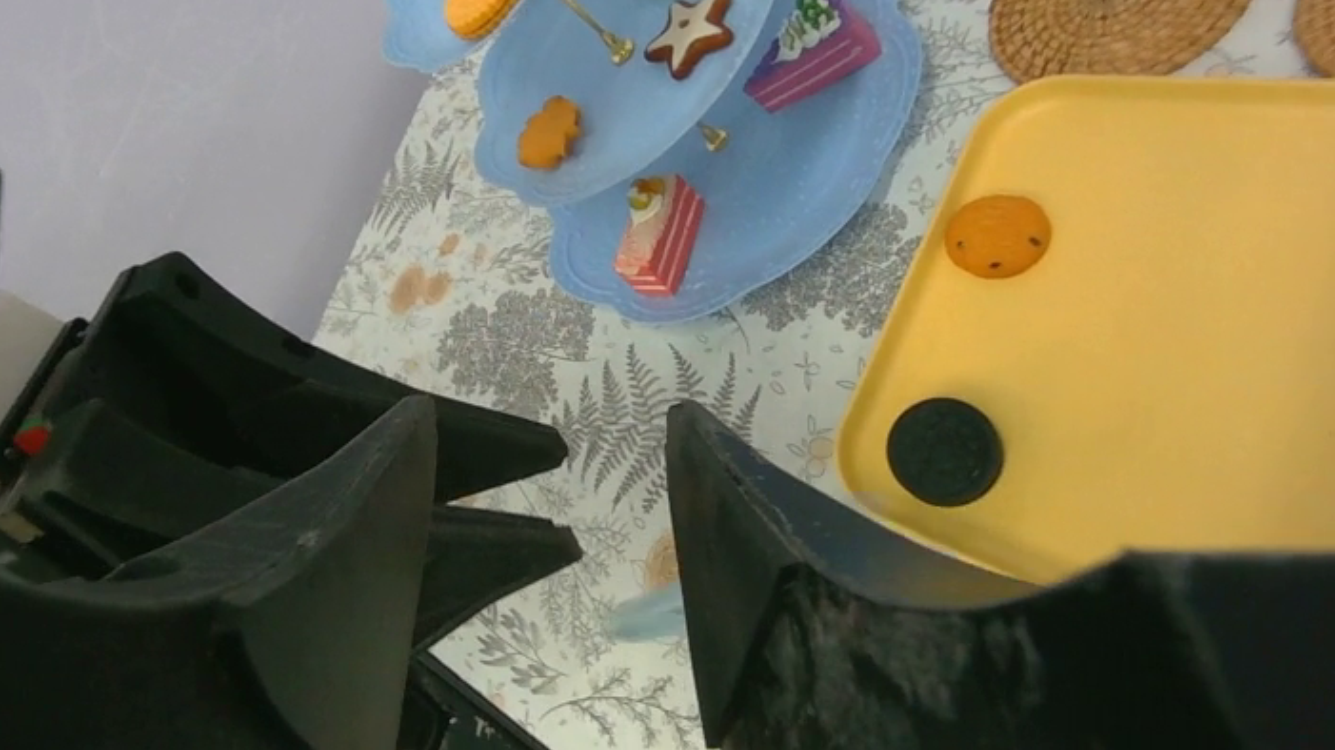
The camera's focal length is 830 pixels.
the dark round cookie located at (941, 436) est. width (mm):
46
